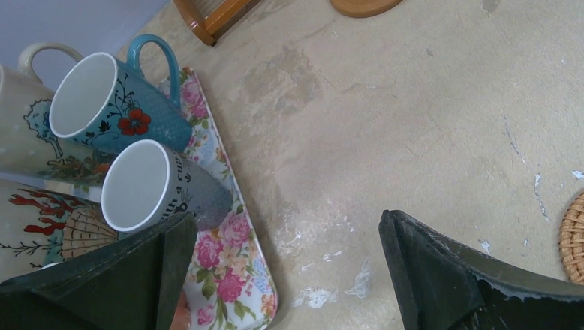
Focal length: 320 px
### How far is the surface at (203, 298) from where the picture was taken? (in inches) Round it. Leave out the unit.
11

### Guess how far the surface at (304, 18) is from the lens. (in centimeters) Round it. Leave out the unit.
33

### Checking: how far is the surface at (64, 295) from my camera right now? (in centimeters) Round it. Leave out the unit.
7

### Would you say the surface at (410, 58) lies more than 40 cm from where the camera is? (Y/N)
N.

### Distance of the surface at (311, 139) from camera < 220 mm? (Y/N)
N.

